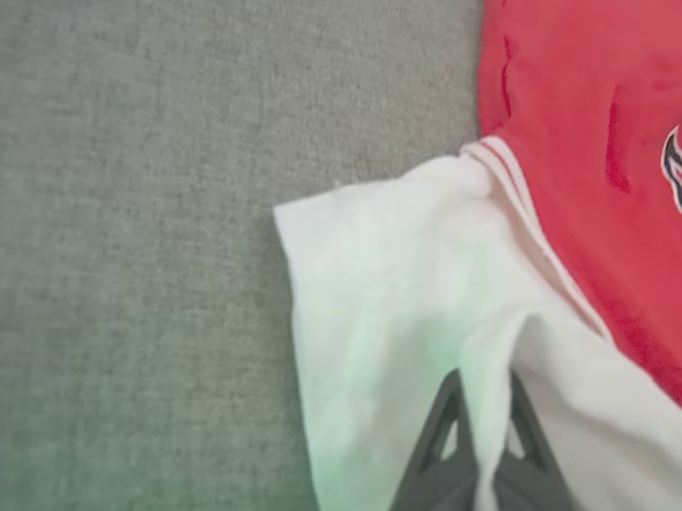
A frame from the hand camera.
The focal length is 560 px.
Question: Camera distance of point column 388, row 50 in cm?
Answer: 17.0 cm

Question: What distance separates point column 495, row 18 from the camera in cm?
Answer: 19.4 cm

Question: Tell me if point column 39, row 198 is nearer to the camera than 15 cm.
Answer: yes

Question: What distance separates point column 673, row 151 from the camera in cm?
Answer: 20.0 cm

